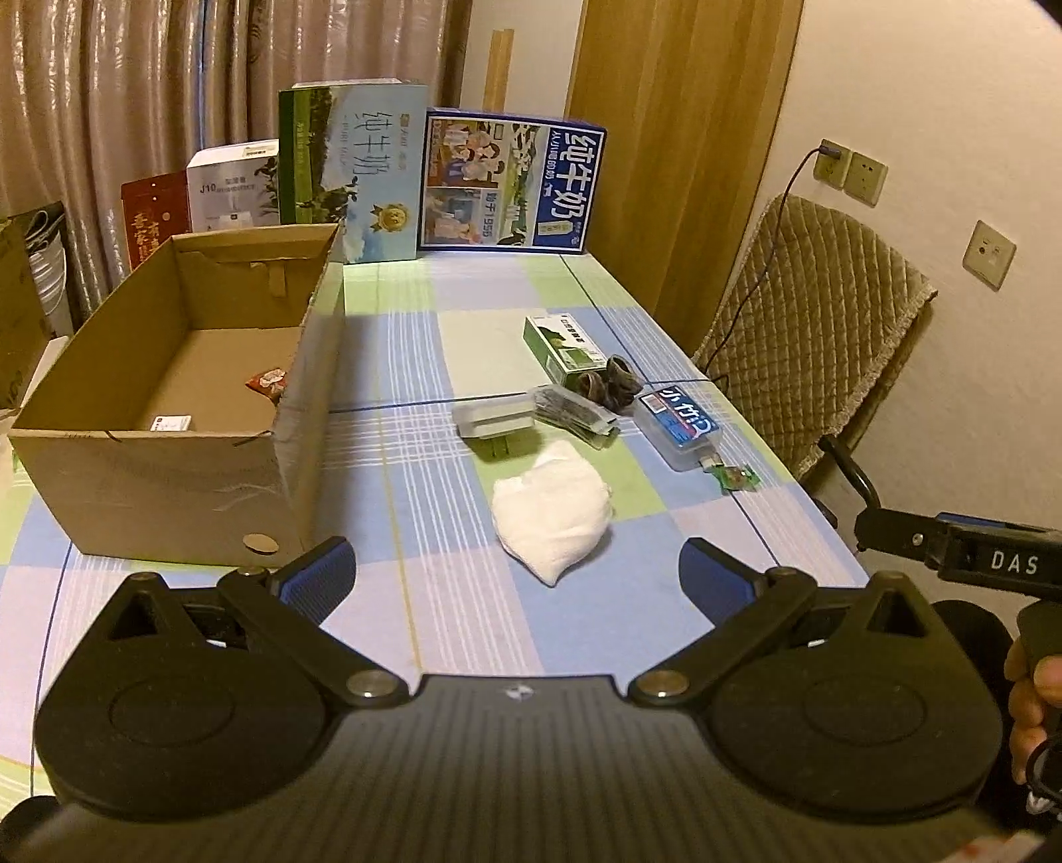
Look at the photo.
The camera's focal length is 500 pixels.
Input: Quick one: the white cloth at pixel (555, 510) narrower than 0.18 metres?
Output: yes
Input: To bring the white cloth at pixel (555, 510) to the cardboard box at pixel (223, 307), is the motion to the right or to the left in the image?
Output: left
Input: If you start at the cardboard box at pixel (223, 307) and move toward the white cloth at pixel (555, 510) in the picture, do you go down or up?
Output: down
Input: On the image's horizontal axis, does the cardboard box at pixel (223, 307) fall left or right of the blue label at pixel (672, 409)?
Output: left
